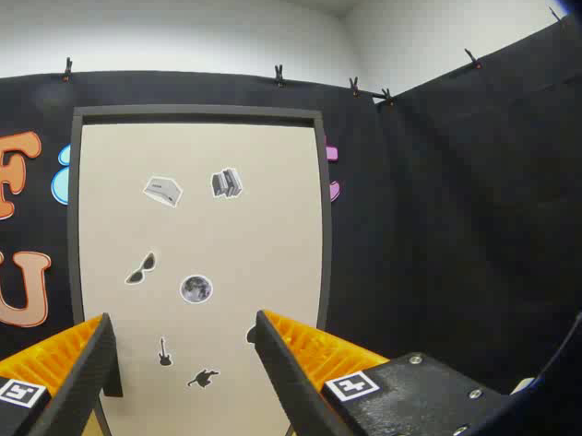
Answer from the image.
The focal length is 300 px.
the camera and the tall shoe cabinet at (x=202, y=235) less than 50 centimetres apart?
yep
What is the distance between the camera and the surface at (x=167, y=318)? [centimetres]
34.9
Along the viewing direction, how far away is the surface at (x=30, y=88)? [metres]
0.621
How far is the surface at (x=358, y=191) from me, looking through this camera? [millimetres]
1288
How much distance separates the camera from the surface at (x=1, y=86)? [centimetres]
56.3
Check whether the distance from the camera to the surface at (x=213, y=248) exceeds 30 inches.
nope
